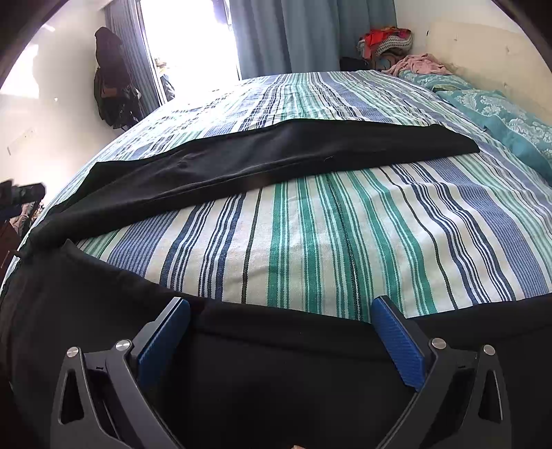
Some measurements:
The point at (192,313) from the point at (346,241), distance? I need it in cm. The actual distance between the point at (192,313) and the point at (346,241) is close to 9.7 centimeters.
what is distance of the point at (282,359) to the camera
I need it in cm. Relative to the camera, the point at (282,359) sits at a depth of 8.1 centimeters.
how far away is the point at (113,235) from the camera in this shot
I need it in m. In this image, the depth of the point at (113,235) is roughly 0.162 meters.
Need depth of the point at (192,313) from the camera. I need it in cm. From the viewpoint of this photo, the point at (192,313) is 10.0 centimeters away.
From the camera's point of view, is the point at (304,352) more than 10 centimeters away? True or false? false
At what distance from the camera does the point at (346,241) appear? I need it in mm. The z-distance from the camera to the point at (346,241) is 124 millimeters.
